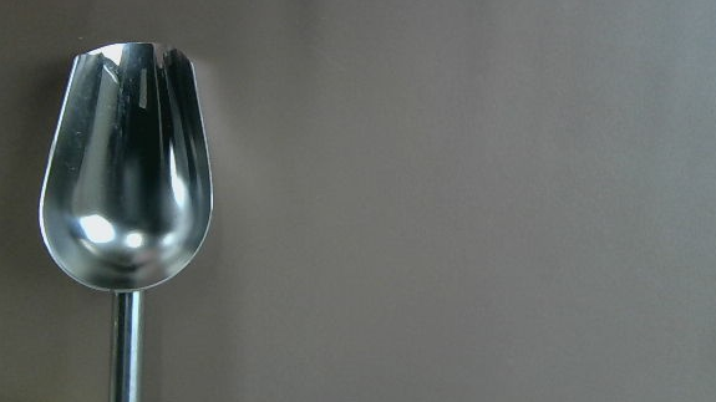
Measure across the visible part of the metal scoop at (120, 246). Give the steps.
Physical span ≈ 8.7 cm
Opposite edges: (39, 228), (190, 262)
Apparent span = √((190 − 39)² + (262 − 228)²) = 155 px
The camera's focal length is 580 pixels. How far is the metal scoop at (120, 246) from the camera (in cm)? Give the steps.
Distance from the camera = focal length × physical span / apparent span = 580 × 8.7 / 155 = 32.6 cm
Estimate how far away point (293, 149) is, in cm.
37.2
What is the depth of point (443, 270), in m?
0.386
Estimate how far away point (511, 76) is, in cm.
37.4
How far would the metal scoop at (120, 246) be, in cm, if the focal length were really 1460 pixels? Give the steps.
Distance from the camera = focal length × physical span / apparent span = 1460 × 8.7 / 155 = 81.9 cm
